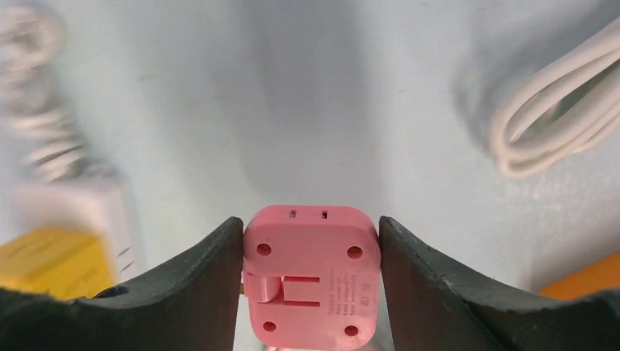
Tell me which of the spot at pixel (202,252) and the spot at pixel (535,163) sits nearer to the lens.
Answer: the spot at pixel (202,252)
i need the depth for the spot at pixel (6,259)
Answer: 0.217 m
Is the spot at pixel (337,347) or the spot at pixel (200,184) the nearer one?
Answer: the spot at pixel (337,347)
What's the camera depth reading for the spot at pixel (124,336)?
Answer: 0.053 m
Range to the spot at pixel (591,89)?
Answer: 0.159 m
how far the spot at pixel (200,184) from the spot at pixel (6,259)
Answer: 0.123 m
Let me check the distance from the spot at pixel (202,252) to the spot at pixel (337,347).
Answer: 0.083 m
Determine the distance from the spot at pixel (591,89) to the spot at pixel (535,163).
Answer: 0.040 m
